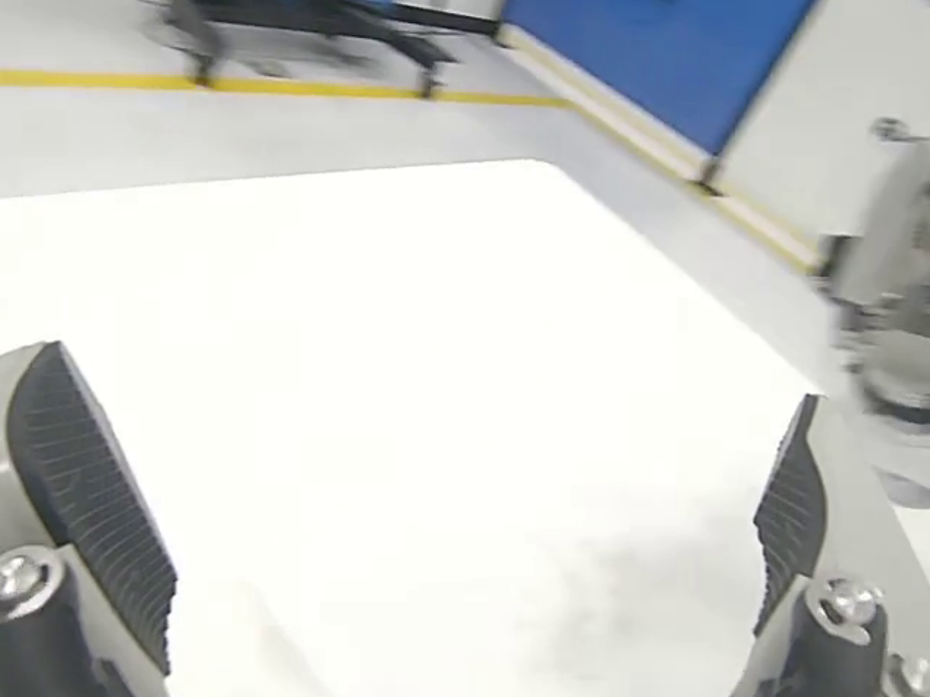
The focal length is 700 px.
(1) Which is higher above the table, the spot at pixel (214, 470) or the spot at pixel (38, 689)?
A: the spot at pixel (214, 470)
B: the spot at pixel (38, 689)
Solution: B
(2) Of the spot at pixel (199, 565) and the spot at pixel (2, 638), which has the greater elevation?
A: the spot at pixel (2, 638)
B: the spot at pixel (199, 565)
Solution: A
